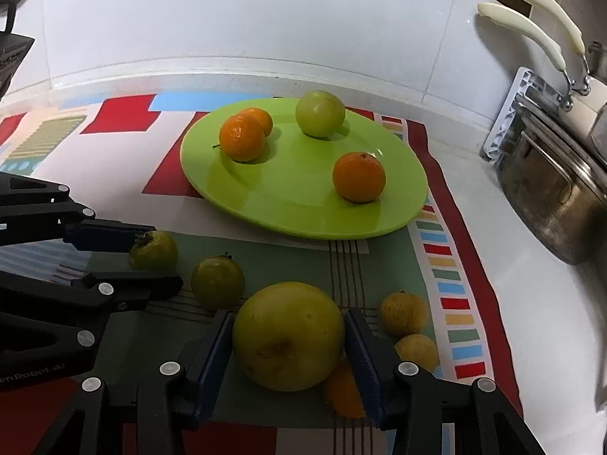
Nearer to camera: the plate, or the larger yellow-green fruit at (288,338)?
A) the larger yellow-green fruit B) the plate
A)
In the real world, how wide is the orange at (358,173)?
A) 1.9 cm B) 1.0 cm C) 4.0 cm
C)
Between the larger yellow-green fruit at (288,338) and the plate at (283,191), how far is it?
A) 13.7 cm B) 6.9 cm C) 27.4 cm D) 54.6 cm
A)
